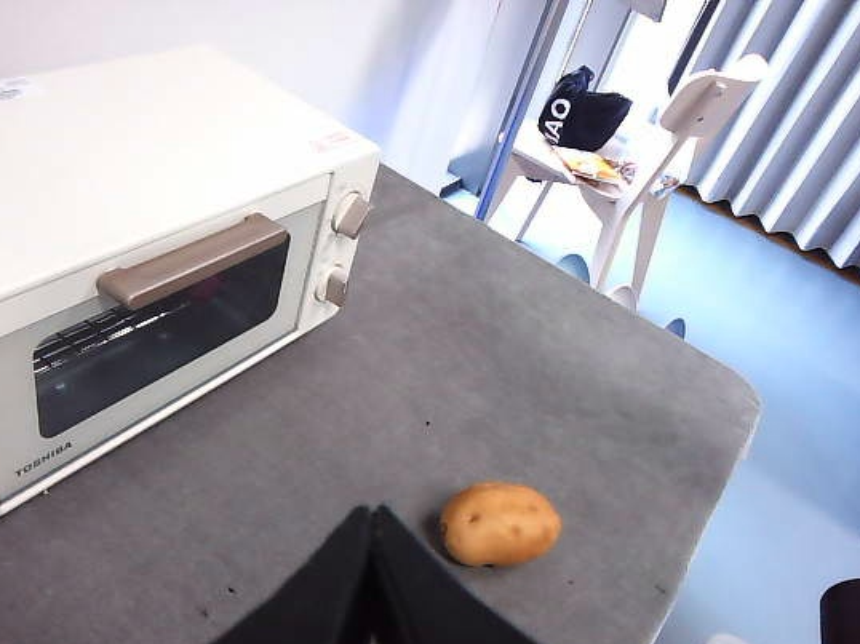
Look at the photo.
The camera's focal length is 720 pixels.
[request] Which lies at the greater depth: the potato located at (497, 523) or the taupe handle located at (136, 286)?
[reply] the potato
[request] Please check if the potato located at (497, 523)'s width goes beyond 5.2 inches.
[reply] no
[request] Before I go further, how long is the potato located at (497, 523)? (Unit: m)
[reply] around 0.092 metres
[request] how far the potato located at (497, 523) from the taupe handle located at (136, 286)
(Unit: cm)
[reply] around 30.3 centimetres
